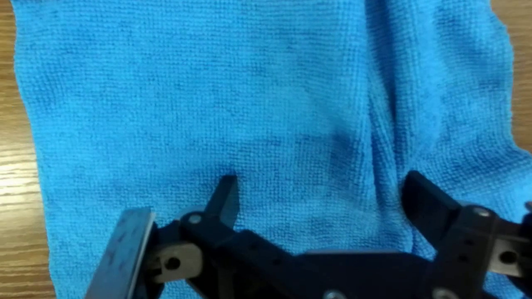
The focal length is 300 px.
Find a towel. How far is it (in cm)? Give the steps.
Pixel: (309, 96)
Edges: (35, 150), (510, 96)
Apparent size = √((510 - 35)² + (150 - 96)²) = 478 px
True size ≈ 24.7 cm
Depth = focal length × true size / apparent size = 300 × 24.7 / 478 = 15.5 cm
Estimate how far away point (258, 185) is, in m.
0.162
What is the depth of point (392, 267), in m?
0.089
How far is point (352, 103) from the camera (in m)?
0.146
